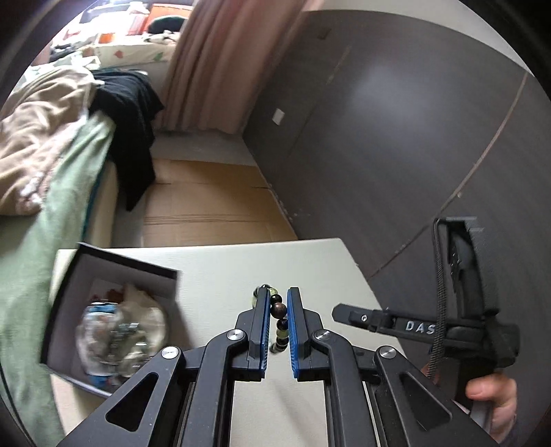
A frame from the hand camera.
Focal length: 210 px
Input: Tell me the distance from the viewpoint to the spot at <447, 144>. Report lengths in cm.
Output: 41.7
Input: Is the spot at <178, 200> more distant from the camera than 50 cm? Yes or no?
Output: Yes
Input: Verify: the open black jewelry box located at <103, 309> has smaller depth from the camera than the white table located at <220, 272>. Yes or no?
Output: Yes
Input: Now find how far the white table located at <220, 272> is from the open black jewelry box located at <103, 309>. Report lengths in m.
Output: 0.142
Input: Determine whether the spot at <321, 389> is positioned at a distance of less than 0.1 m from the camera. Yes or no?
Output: No
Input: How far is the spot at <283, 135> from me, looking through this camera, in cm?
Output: 108.2
